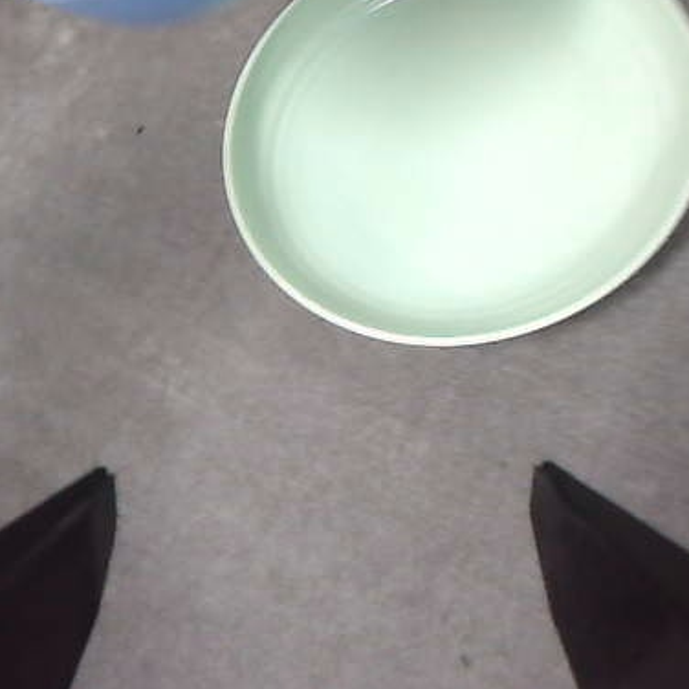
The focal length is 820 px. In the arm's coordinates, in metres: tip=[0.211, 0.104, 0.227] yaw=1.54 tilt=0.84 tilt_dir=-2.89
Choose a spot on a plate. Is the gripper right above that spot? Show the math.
Plate: pixel (473, 132)
Going straight down, the gripper lands at: (485, 599)
Gap right in the picture ≈ 0.010 m
Gap up in the picture ≈ 0.193 m
Picture right, in the arm's axes = (cos(yaw), sin(yaw)) = (cos(1.54), sin(1.54)) = (0.031, 1.000)
Picture up, in the arm's axes = (-sin(yaw), cos(yaw)) = (-1.000, 0.031)
Move = gap right × picture right + gap up × picture up = 0.010 × (0.031, 1.000) + 0.193 × (-1.000, 0.031) = (-0.193, 0.016) m
New position = tip + move = (0.211, 0.104) + (-0.193, 0.016) = (0.018, 0.120) m
Distance to move = √((-0.193)² + 0.016²) = 0.194 m
Lined up (within 0.02 m)? 0.194 ≥ 0.02, so no
